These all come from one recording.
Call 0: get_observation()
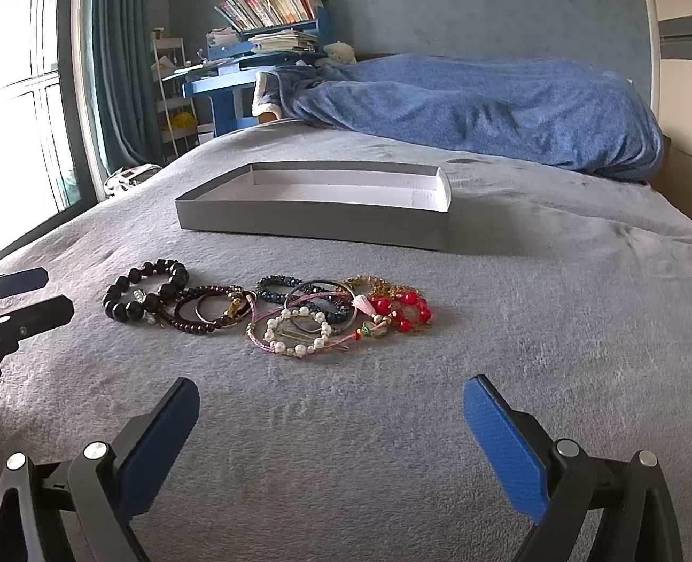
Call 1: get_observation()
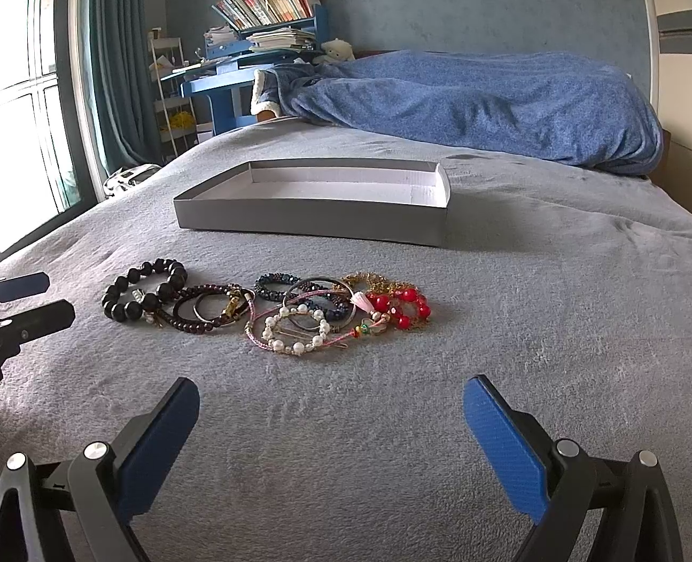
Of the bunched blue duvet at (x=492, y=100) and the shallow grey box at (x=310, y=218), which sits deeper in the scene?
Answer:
bunched blue duvet
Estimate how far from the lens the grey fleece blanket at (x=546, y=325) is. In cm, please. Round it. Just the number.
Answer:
19
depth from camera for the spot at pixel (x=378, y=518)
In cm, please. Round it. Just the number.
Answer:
10
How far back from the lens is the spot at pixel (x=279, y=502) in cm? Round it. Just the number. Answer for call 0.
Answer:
11
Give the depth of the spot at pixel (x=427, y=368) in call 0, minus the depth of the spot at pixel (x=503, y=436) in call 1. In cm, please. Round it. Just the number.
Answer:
10
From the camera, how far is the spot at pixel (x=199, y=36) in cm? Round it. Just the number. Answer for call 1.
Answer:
160
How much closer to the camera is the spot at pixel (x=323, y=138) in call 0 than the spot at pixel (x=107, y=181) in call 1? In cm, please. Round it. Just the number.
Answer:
58
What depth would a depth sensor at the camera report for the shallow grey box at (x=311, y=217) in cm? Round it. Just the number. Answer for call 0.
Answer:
30
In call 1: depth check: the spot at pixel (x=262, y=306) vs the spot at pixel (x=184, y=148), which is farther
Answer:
spot at pixel (x=184, y=148)
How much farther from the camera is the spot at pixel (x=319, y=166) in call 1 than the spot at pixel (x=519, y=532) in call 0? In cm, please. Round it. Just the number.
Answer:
37
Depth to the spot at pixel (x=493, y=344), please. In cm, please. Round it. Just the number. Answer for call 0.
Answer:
19
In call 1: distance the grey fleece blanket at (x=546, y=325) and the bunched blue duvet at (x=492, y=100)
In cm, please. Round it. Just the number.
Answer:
92
